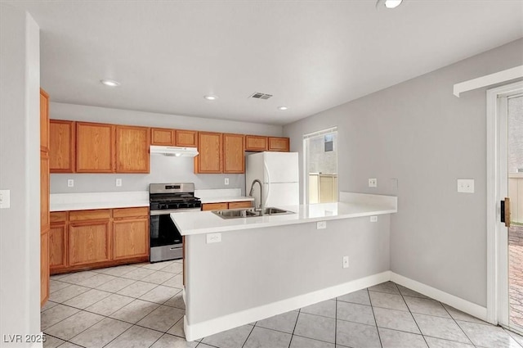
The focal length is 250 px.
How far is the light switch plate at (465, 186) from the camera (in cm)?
235.4
